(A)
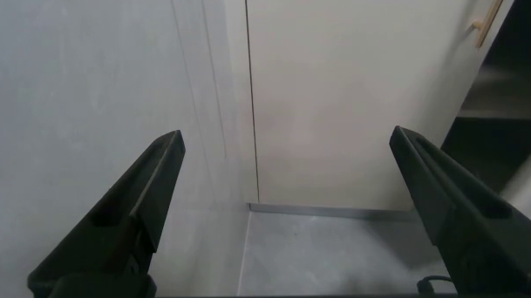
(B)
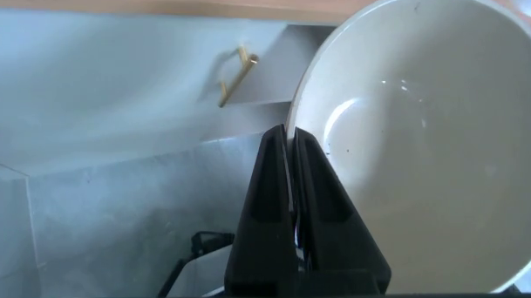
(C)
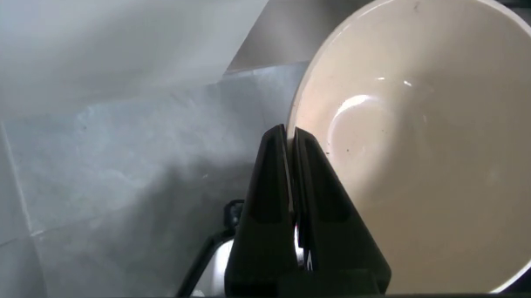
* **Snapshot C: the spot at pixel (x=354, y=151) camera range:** 7 in.
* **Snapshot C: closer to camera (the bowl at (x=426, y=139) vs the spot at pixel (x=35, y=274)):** The bowl at (x=426, y=139).
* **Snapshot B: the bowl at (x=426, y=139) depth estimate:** 7 in.
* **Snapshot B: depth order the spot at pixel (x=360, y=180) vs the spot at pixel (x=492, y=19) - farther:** The spot at pixel (x=360, y=180).
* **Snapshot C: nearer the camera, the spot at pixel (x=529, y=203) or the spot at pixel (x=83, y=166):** The spot at pixel (x=529, y=203).
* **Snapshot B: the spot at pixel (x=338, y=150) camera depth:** 7 in.
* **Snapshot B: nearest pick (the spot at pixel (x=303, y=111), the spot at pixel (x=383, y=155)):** The spot at pixel (x=303, y=111).
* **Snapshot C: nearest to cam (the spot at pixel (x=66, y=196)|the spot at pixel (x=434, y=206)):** The spot at pixel (x=434, y=206).
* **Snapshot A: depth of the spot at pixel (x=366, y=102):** 21 in.
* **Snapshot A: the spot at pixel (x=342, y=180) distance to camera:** 27 in.
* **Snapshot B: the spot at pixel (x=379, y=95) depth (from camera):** 7 in.
